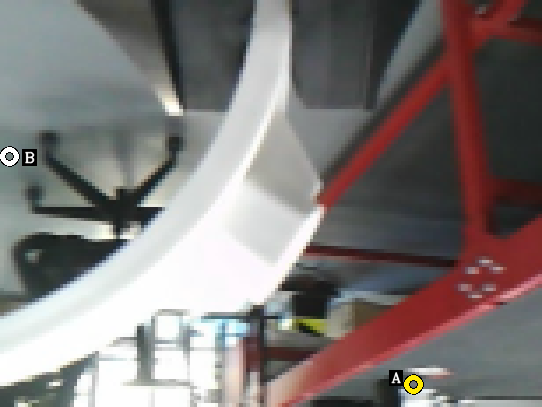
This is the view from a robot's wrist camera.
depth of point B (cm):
227.1
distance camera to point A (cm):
192.4
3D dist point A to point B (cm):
139.0
